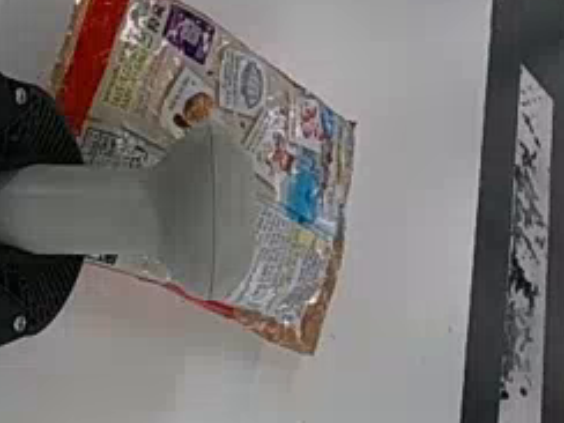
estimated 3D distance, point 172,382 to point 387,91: 325 millimetres
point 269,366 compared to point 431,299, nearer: Point 269,366
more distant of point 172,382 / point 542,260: Point 542,260
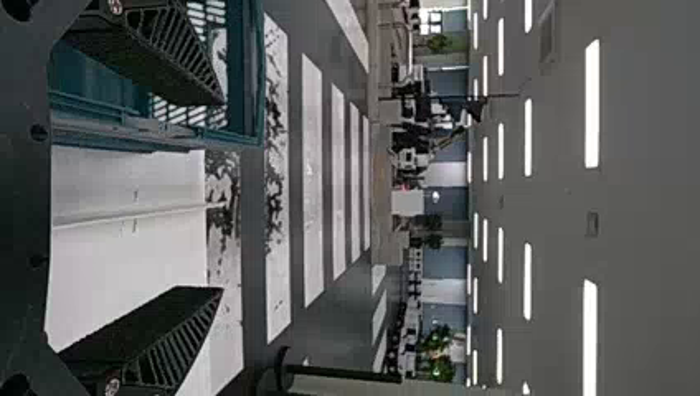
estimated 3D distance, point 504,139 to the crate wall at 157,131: 8344 millimetres
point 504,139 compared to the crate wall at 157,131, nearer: The crate wall at 157,131
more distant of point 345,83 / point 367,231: Point 367,231
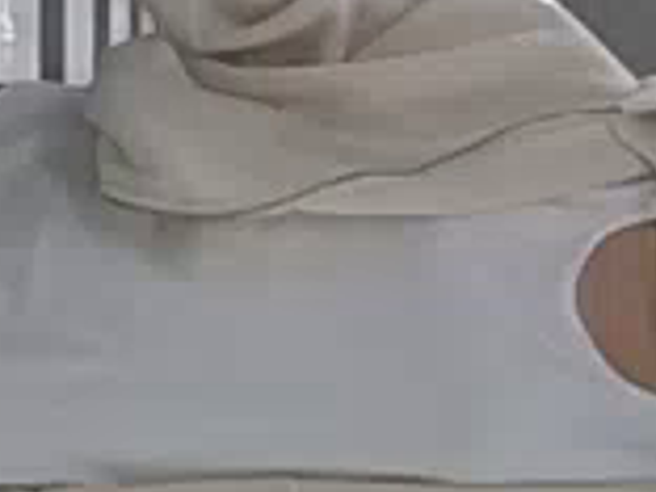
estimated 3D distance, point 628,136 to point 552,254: 109 millimetres
